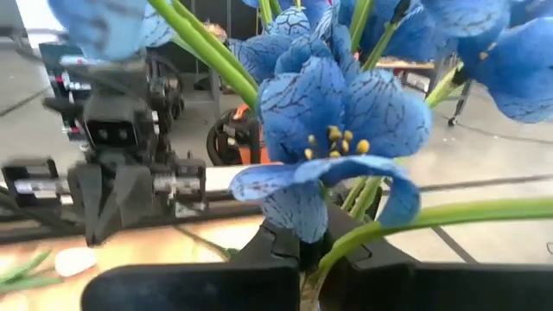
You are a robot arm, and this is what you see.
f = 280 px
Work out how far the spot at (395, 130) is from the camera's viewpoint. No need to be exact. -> 7 cm
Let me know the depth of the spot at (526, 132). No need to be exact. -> 342 cm
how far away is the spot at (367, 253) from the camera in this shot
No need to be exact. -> 6 cm
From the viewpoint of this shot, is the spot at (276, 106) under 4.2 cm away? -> no
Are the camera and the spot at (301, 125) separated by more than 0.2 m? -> no
